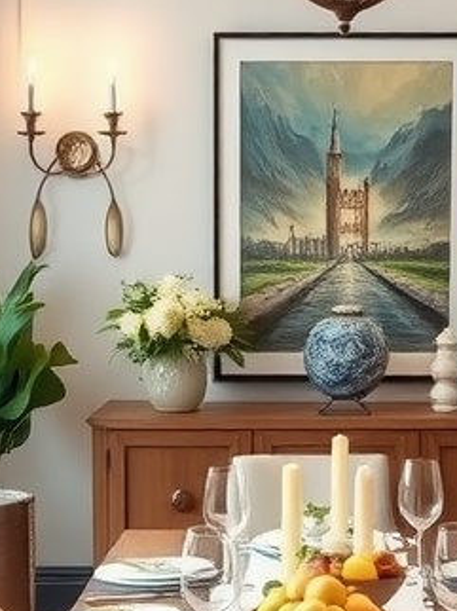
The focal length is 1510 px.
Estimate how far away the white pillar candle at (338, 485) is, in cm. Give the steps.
Endpoints: (341, 434), (339, 549)
Real span ≈ 21.4 cm
Span in the image = √((341 − 339)² + (549 − 434)²) = 115 px
Distance = focal length × real span / span in the image = 1510 × 21.4 / 115 = 281.0 cm
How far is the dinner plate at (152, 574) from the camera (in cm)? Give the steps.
Endpoints: (92, 577), (213, 572)
Real span ≈ 25.0 cm
Span in the image = √((213 − 92)² + (577 − 572)²) = 121 px
Distance = focal length × real span / span in the image = 1510 × 25.0 / 121 = 312.0 cm
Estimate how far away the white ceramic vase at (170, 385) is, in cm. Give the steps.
Endpoints: (141, 379), (208, 379)
Real span ≈ 21.6 cm
Span in the image = 208 − 141 = 67 px
Distance = focal length × real span / span in the image = 1510 × 21.6 / 67 = 486.8 cm
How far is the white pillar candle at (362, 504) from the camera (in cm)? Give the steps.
Endpoints: (364, 464), (364, 555)
Real span ≈ 15.4 cm
Span in the image = 555 − 464 = 91 px
Distance = focal length × real span / span in the image = 1510 × 15.4 / 91 = 255.5 cm
